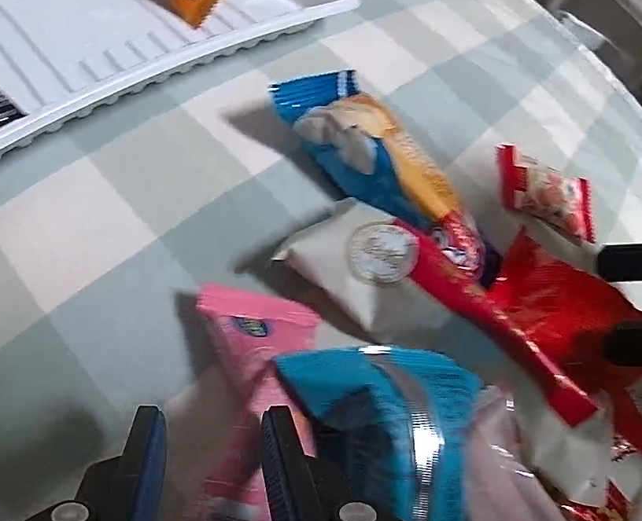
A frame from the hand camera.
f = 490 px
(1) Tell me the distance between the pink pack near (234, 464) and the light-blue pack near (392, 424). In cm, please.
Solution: 4.5
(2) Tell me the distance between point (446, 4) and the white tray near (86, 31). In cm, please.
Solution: 28.9
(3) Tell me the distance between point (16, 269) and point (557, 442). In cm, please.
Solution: 23.0
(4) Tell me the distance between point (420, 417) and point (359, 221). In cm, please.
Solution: 7.9
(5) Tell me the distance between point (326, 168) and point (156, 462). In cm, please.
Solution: 15.1
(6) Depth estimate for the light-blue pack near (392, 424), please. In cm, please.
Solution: 12.7
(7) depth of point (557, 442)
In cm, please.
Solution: 17.7
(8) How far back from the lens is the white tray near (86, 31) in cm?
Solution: 23.0
